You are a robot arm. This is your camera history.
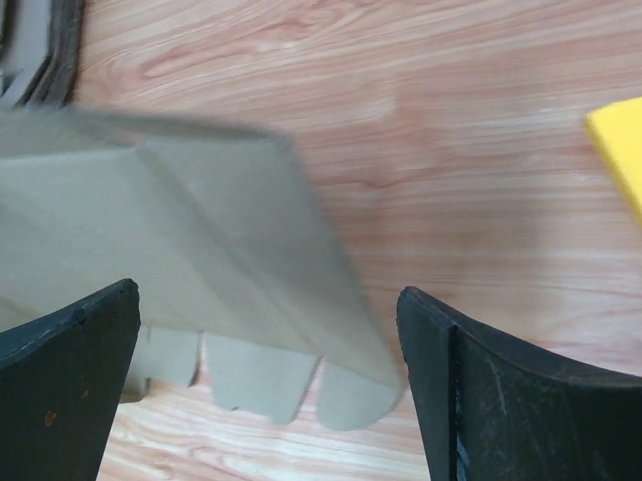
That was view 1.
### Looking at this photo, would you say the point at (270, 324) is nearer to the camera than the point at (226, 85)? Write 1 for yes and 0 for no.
1

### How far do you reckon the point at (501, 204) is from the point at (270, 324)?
13.9 centimetres.

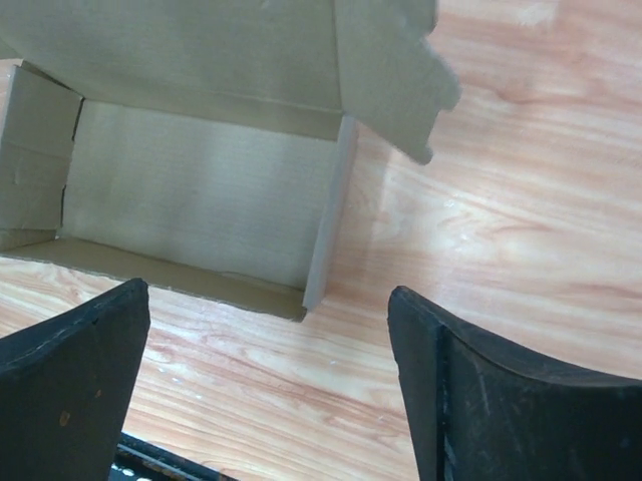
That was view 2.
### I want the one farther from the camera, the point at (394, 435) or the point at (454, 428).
The point at (394, 435).

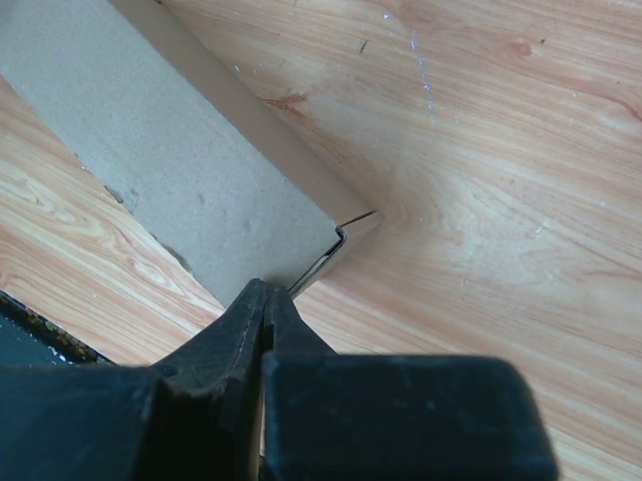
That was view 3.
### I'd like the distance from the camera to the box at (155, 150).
14.8 centimetres.

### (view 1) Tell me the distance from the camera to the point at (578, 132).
21.5 centimetres.

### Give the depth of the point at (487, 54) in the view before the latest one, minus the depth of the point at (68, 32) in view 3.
8.4 centimetres.

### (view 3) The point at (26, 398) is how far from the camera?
3.0 centimetres.

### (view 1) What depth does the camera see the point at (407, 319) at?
13.6 centimetres.

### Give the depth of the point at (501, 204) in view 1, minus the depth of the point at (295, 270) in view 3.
8.1 centimetres.

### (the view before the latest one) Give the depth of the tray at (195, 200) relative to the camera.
25.2 centimetres.

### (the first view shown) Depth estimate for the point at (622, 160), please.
19.3 centimetres.

